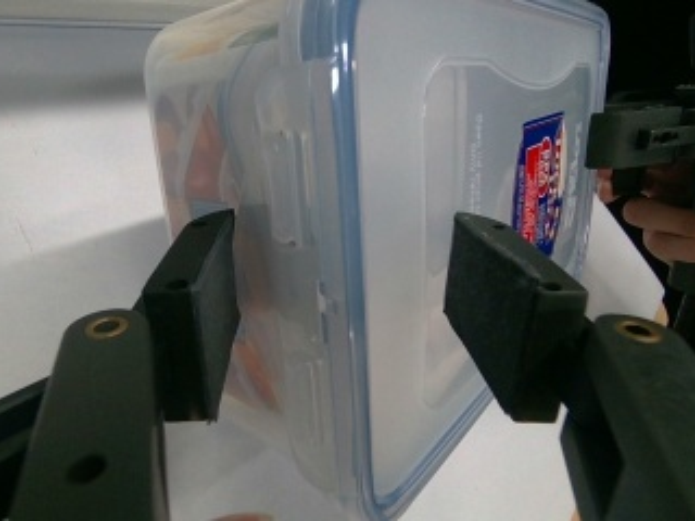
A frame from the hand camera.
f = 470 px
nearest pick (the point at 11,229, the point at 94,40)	The point at 11,229
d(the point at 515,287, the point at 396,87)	4.7 centimeters
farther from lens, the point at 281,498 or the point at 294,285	The point at 281,498
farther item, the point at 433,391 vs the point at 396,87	The point at 433,391
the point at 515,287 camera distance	8.4 centimeters
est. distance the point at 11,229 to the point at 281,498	12.0 centimeters
